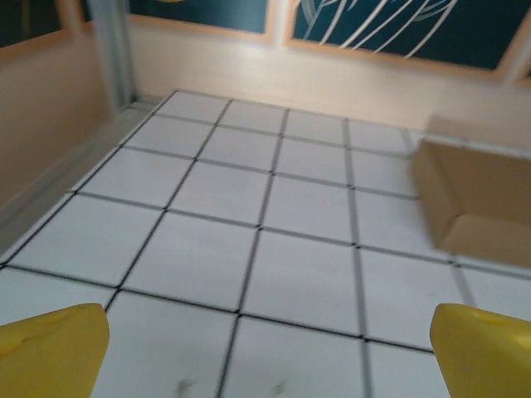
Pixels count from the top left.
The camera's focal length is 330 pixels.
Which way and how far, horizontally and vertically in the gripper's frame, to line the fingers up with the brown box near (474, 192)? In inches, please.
right 8.4in / down 2.7in
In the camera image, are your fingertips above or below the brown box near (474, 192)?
below
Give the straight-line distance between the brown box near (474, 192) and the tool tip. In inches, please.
12.8in
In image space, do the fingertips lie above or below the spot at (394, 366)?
above
